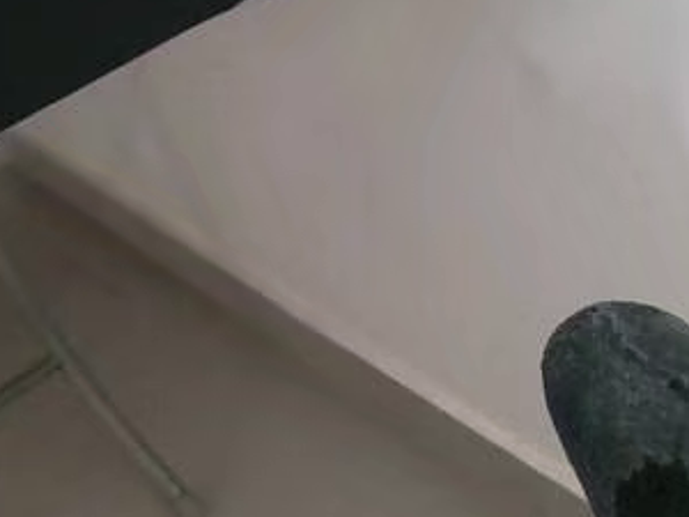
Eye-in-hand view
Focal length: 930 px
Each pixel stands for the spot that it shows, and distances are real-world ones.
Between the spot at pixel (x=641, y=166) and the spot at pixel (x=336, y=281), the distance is thirty-eight centimetres.
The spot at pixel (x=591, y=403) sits ten centimetres from the camera.
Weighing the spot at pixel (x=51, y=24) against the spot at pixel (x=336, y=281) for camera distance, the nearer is the spot at pixel (x=51, y=24).
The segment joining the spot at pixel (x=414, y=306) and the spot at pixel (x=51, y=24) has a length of fifty-six centimetres.
